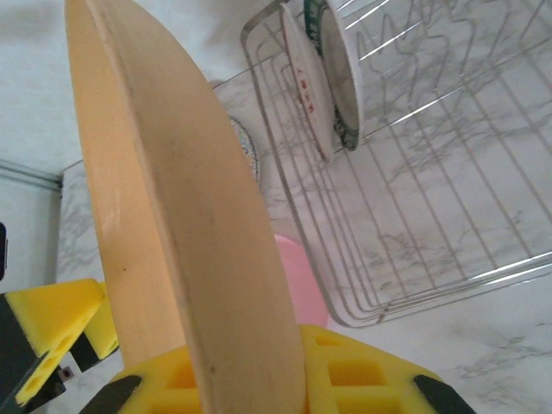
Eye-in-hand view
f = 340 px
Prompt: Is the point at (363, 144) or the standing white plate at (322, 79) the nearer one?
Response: the standing white plate at (322, 79)

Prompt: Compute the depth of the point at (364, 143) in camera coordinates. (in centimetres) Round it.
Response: 45 cm

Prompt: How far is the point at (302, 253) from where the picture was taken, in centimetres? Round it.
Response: 44 cm

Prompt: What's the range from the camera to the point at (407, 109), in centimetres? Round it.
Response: 43 cm

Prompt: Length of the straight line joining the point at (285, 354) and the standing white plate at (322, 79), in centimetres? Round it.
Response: 29 cm

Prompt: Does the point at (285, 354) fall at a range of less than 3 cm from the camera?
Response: no

